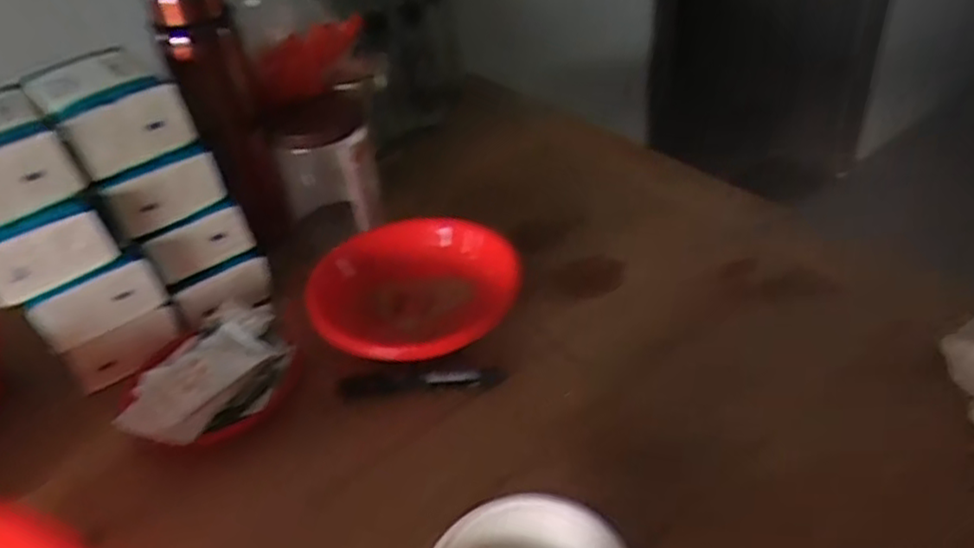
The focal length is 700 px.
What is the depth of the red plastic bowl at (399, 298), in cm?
64.2
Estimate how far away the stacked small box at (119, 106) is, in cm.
60.3
